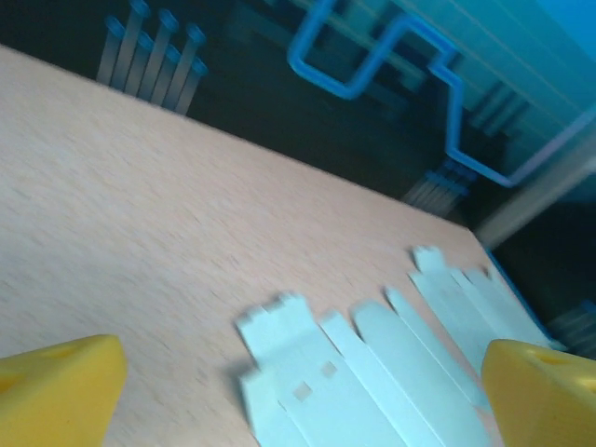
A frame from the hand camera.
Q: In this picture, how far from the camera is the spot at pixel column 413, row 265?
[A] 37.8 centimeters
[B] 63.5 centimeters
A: B
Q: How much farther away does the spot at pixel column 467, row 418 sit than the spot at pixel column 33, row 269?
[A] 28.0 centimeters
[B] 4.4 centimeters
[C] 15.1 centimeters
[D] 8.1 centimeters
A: C
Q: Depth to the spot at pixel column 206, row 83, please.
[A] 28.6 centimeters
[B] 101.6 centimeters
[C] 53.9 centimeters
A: C
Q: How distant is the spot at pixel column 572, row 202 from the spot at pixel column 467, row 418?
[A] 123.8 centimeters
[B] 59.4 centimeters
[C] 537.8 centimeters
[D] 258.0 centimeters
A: B
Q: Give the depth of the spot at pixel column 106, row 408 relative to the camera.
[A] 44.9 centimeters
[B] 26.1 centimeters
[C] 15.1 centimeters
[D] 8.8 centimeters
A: D
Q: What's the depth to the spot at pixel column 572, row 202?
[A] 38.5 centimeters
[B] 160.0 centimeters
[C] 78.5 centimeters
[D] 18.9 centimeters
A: C
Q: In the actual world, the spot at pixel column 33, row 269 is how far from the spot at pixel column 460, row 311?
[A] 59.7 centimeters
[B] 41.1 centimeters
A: A
